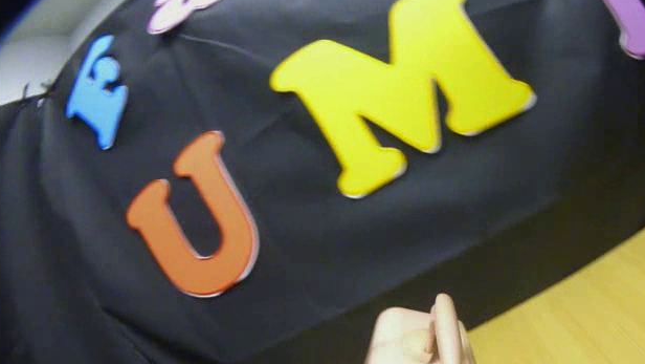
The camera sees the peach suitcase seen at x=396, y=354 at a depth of 0.152 m.
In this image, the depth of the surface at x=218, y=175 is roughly 0.568 m.
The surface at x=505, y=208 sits 0.434 m from the camera.
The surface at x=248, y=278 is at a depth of 0.576 m.
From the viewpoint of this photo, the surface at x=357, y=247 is 0.508 m away.
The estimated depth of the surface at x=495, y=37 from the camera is 0.413 m.
